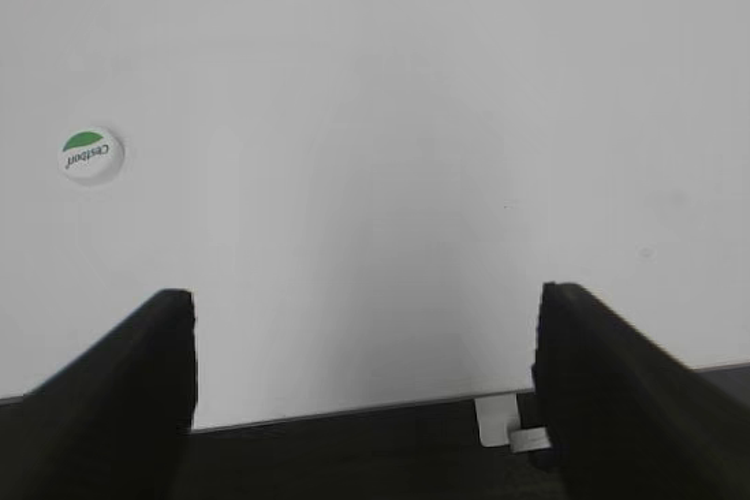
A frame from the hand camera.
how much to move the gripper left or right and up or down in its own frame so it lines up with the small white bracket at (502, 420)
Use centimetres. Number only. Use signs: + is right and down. (7.2, 18.1)
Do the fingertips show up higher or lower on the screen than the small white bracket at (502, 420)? higher
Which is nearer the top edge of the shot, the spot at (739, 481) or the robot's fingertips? the robot's fingertips
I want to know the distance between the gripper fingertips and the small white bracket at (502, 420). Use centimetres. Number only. 26.0
